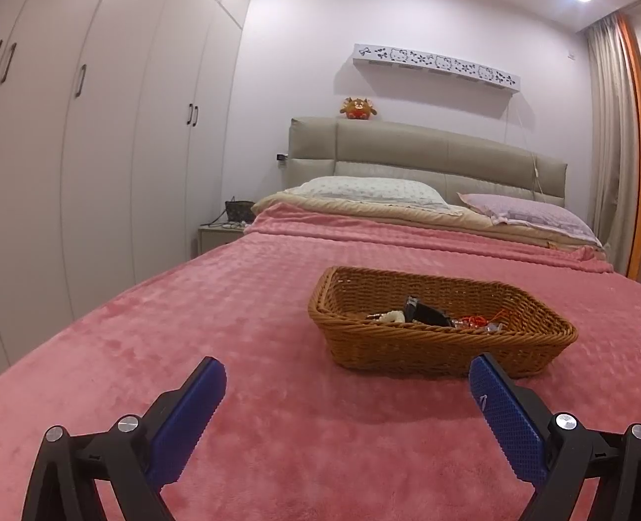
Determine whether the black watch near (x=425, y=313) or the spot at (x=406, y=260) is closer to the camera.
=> The black watch near (x=425, y=313).
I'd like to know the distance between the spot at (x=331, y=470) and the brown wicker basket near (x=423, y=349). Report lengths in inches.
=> Approximately 5.5 in.
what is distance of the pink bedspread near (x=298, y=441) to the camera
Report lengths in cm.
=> Approximately 18.9 cm.
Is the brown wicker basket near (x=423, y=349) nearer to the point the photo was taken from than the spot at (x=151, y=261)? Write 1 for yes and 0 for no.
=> 1
